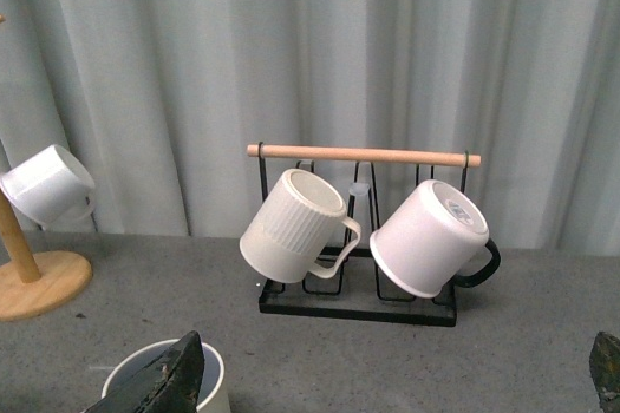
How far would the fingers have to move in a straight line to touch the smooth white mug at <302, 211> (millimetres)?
356 millimetres
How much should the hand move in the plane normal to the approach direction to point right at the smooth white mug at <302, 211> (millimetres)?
left by 53 millimetres and down by 133 millimetres
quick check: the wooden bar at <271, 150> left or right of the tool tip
left
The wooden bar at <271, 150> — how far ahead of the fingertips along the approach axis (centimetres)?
41.8 centimetres
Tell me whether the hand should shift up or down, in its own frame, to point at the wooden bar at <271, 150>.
down
